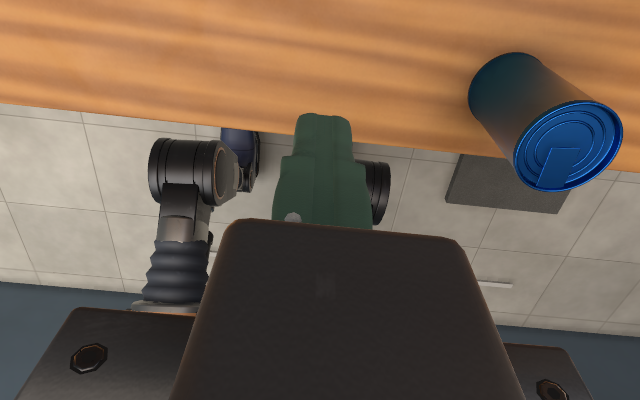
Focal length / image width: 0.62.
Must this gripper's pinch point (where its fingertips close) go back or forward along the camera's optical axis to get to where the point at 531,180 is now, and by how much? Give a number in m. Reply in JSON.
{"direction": "forward", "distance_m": 0.035}

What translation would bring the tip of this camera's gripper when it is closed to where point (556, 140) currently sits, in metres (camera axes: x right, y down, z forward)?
(0.111, 0.000, 0.022)

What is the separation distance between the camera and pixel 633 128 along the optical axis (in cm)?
26.6

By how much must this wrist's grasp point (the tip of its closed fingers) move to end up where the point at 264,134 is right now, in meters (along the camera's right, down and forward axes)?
(-0.152, -0.150, 0.921)

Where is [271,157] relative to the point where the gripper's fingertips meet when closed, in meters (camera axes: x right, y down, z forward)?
(-0.138, -0.092, 0.962)

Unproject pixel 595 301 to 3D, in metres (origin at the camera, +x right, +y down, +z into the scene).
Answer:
(1.000, 0.368, 1.452)

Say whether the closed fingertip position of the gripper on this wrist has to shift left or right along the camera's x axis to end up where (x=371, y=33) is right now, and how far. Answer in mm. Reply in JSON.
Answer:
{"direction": "right", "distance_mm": 29}

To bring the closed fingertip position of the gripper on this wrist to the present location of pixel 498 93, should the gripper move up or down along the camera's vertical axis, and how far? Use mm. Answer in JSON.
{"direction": "up", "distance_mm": 30}

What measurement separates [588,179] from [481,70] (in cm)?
8.9

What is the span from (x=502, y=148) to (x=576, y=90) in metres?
0.04

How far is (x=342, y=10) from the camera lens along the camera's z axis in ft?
0.75

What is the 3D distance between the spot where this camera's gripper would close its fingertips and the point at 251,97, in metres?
0.11

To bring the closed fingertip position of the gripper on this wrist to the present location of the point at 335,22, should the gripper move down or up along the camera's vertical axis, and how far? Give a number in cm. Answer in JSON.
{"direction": "up", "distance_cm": 7.5}

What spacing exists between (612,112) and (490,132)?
59mm

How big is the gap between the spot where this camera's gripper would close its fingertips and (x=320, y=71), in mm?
96

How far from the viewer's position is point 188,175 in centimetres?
62.9

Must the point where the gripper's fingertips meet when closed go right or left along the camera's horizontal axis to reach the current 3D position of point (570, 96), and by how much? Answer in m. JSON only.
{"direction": "right", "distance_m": 0.113}

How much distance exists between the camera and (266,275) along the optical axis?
43 millimetres

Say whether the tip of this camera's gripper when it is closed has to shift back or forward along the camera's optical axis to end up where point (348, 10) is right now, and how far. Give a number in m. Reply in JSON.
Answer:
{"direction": "forward", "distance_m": 0.061}

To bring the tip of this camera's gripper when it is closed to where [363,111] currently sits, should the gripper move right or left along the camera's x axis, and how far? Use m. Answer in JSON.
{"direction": "right", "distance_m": 0.028}
